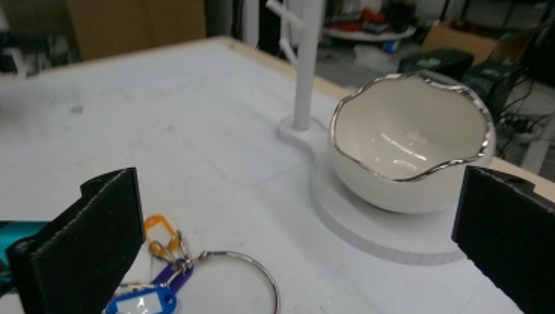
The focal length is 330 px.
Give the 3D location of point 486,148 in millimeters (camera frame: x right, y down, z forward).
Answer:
(155, -6, 250)

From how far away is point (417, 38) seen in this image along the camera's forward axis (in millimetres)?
2805

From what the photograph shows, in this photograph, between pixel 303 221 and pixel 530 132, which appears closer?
pixel 303 221

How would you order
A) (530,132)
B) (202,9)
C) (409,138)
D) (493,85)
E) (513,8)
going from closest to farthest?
(409,138) → (493,85) → (530,132) → (202,9) → (513,8)

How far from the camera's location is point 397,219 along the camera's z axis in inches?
11.65

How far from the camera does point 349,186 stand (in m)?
0.300

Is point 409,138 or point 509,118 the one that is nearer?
point 409,138

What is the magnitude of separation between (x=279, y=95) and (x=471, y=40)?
2.062 meters

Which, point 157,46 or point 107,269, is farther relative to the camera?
point 157,46

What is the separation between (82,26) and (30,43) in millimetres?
1609

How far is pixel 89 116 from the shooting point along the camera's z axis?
0.450 metres

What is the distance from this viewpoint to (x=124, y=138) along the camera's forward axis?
1.335ft

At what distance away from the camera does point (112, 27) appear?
1784 millimetres

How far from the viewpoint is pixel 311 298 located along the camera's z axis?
0.242 meters

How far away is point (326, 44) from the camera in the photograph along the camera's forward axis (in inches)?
113.08

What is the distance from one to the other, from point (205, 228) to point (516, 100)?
2.250 metres

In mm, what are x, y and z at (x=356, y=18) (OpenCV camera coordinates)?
(633, -1110, 2697)

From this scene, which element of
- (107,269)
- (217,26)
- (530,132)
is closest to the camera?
(107,269)

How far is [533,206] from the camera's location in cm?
7.1

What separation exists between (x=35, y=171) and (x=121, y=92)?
21.0 centimetres

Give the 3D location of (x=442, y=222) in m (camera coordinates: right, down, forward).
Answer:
(0.146, 0.058, 0.295)

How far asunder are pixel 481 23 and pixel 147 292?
278.9 centimetres

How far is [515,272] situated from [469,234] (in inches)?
0.62
